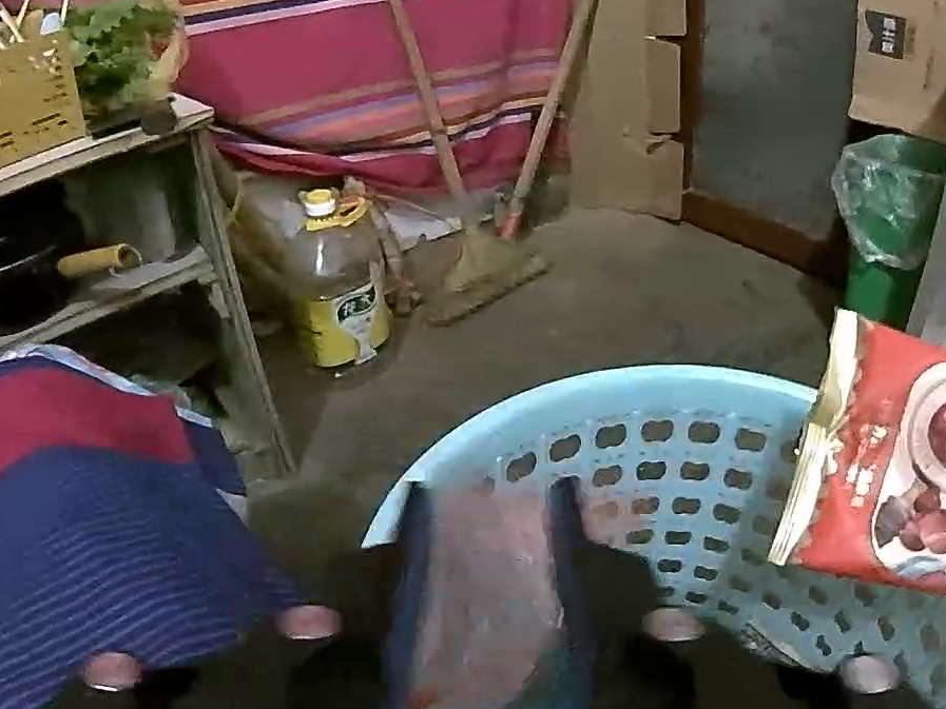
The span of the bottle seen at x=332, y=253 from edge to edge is 16 centimeters.
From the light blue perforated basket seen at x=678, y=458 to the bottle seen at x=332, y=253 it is 84 centimeters.
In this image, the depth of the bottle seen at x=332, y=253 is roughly 105 centimeters.
